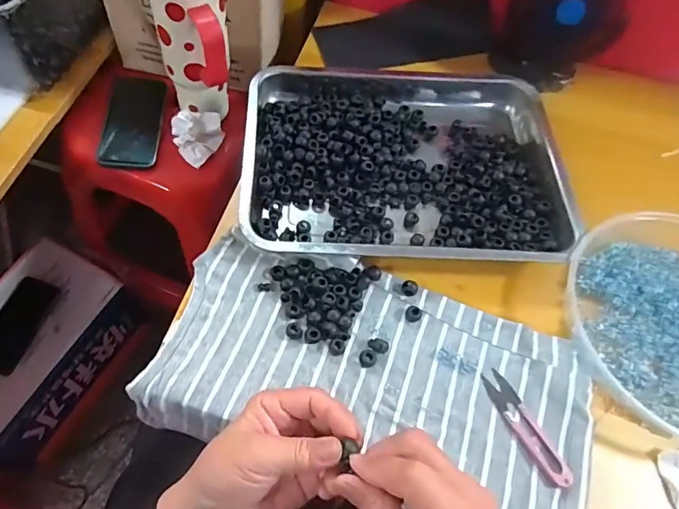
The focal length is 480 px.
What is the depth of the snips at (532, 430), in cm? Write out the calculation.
Opposite edges: (482, 374), (565, 489)
Real size ~ 12.4 cm
Size in the image = sqrt((565 - 482)**2 + (489 - 374)**2) = 142 px
Depth = focal length * real size / size in the image = 480 * 12.4 / 142 = 41.9 cm
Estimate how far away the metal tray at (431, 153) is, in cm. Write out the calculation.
Opposite edges: (241, 168), (570, 185)
Real size ~ 37.9 cm
Size in the image = sqrt((570 - 241)**2 + (185 - 168)**2) = 329 px
Depth = focal length * real size / size in the image = 480 * 37.9 / 329 = 55.3 cm
